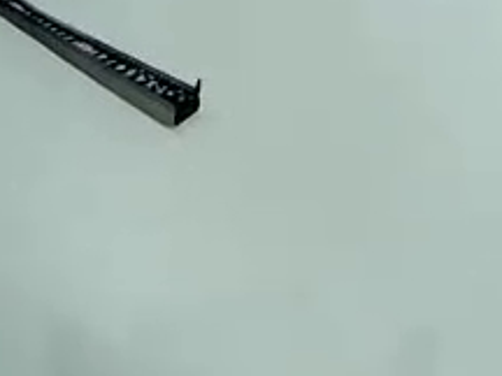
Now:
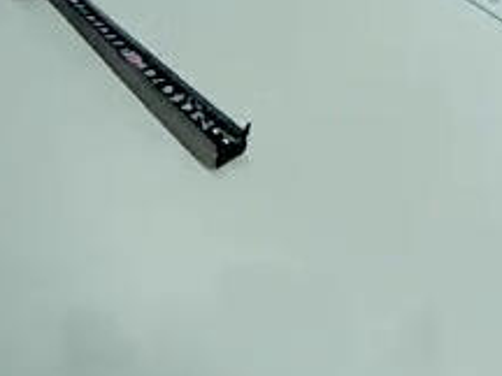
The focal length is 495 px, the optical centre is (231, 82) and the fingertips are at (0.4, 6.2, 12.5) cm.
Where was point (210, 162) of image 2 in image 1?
[169, 121]
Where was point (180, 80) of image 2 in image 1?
[130, 58]
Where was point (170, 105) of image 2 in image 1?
[125, 80]
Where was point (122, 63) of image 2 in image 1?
[73, 53]
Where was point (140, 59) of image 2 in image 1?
[90, 47]
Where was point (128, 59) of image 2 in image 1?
[79, 49]
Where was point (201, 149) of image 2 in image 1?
[158, 111]
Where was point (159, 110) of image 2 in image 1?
[113, 85]
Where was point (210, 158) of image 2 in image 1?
[168, 118]
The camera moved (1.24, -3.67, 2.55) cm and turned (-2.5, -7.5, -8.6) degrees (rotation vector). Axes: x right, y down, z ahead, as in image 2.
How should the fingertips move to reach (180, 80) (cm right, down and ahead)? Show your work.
Same point in image 1: (130, 58)
Lens distortion: small
Without the rotation = (130, 58) rotated by (2.5, 7.5, 8.6) degrees = (202, 27)
Disparity in y = 27 - 80 = -53 px
Pixels from centre = 27 - 82 = -55 px
Depth = (focal length * move down - pixels from centre * move ahead) / disparity = (495 * (-3.67) - (-55) * 2.55) / (-53) = (-1816.65 - (-140.25)) / (-53) = -1676.4 / (-53) = 31.6 cm
Right of the camera = (x - centre x) * depth / focal length = (180 - 231) * 31.6 / 495 = -3.3 cm
Down from the camera = (y - centre y) * depth / focal length = (80 - 82) * 31.6 / 495 = -0.1 cm
Offset = (right, down, depth) - fingertips = (-3.3, -0.1, 31.6) - (0.4, 6.2, 12.5) = (-3.7, -6.3, 19.1) cm
Between the fingers? no
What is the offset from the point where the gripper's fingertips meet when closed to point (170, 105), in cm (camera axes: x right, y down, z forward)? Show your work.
Same point in image 1: (125, 80)
Lens distortion: small
Without the rotation = (125, 80) rotated by (2.5, 7.5, 8.6) degrees = (194, 48)
Disparity in y = 48 - 105 = -57 px
Pixels from centre = 48 - 82 = -34 px
Depth = (focal length * move down - pixels from centre * move ahead) / disparity = (495 * (-3.67) - (-34) * 2.55) / (-57) = (-1816.65 - (-86.7)) / (-57) = -1729.95 / (-57) = 30.4 cm
Right of the camera = (x - centre x) * depth / focal length = (170 - 231) * 30.4 / 495 = -3.7 cm
Down from the camera = (y - centre y) * depth / focal length = (105 - 82) * 30.4 / 495 = 1.4 cm
Offset = (right, down, depth) - fingertips = (-3.7, 1.4, 30.4) - (0.4, 6.2, 12.5) = (-4.1, -4.8, 17.9) cm
Between the fingers? no
